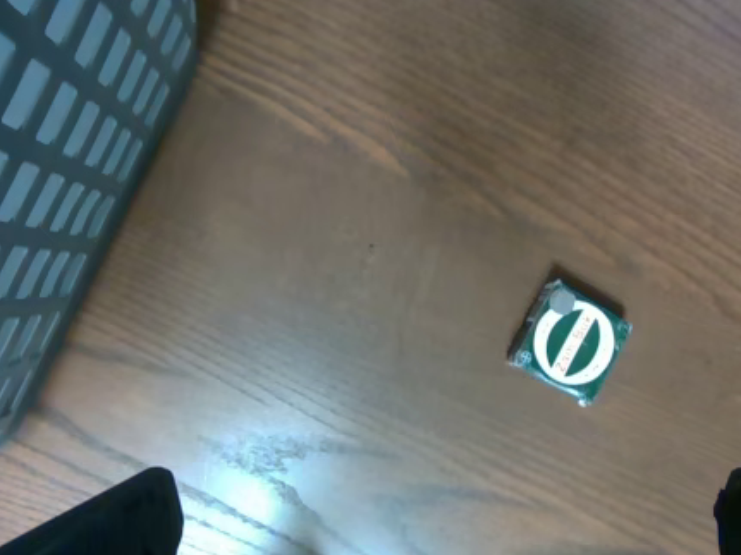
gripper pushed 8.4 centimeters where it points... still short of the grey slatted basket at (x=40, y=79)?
yes

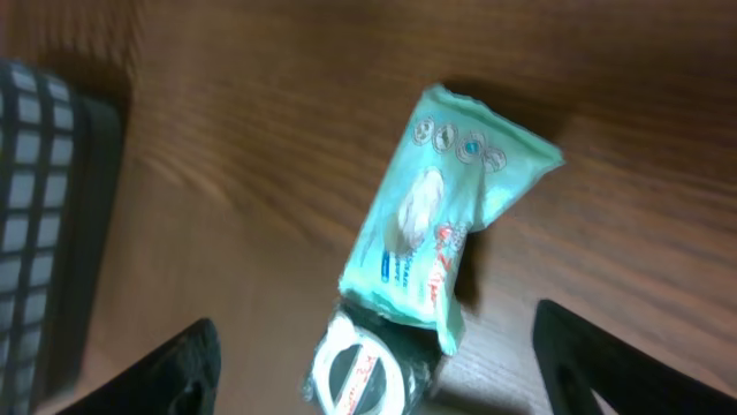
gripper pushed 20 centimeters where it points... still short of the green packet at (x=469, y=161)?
no

